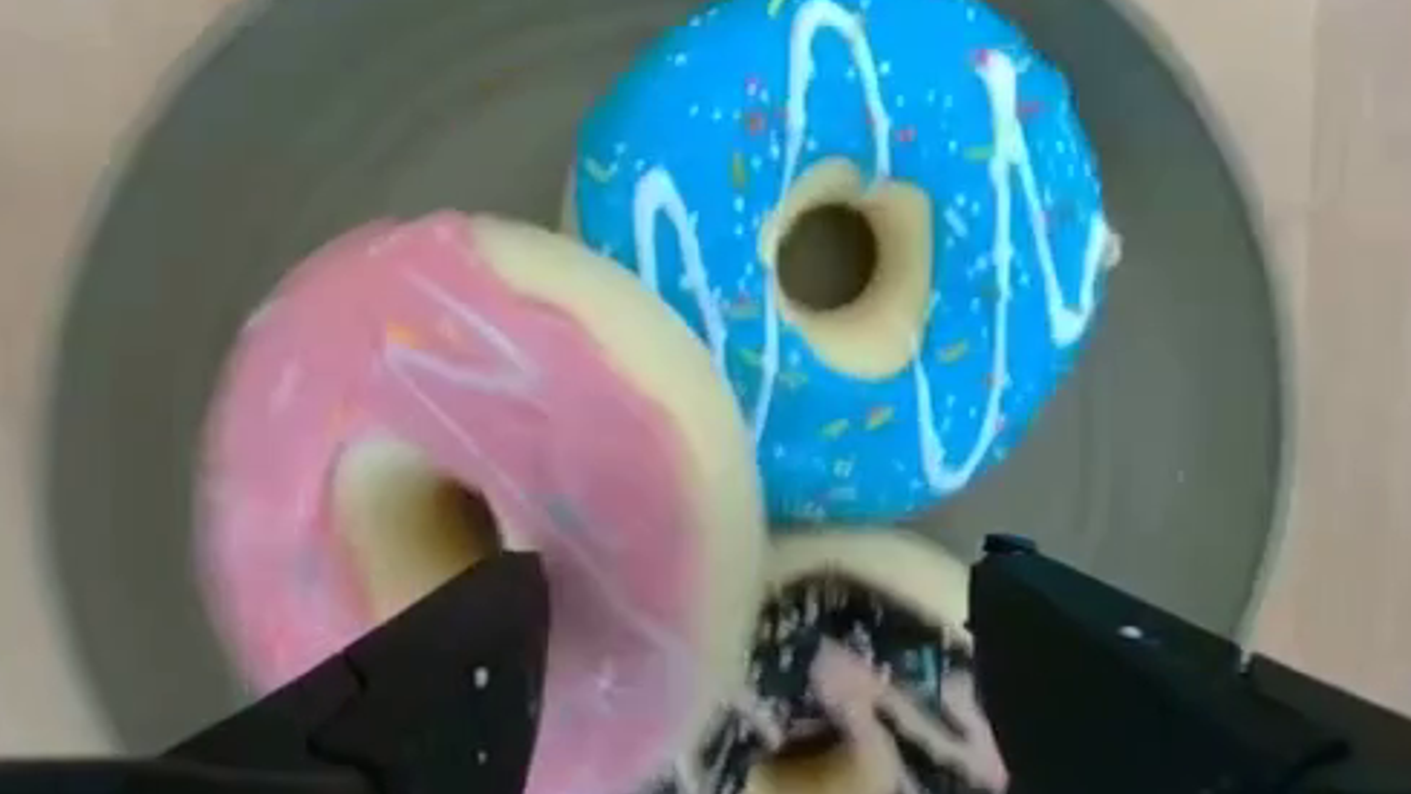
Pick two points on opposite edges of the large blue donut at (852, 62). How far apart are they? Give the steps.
Physical size: about 7.9 cm
Opposite edges: (717, 3), (1015, 439)
Apparent size = sqrt((1015 - 717)^2 + (439 - 3)^2) = 528 px
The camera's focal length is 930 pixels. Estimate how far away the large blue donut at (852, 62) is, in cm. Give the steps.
Depth = focal length * physical size / apparent size = 930 * 7.9 / 528 = 13.9 cm
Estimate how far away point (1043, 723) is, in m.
0.087
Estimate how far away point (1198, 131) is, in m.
0.162
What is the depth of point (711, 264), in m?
0.133
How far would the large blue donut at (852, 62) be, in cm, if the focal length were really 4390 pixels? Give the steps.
Depth = focal length * physical size / apparent size = 4390 * 7.9 / 528 = 65.7 cm
